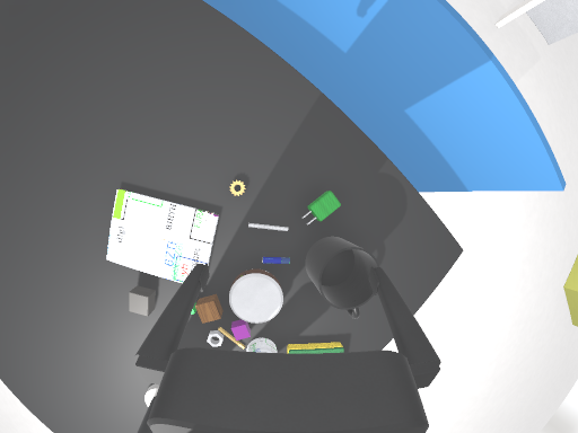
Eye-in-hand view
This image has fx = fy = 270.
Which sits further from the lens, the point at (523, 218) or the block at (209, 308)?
point at (523, 218)
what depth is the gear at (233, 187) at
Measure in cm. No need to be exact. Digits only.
41
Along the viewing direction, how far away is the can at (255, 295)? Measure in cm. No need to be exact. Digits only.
40
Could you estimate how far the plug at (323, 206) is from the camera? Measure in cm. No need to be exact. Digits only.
41
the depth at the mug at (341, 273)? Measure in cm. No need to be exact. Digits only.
45
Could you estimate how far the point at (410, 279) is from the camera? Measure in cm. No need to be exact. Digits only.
47
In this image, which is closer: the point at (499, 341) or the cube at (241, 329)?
cube at (241, 329)
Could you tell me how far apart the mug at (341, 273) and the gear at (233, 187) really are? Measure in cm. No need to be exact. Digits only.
23
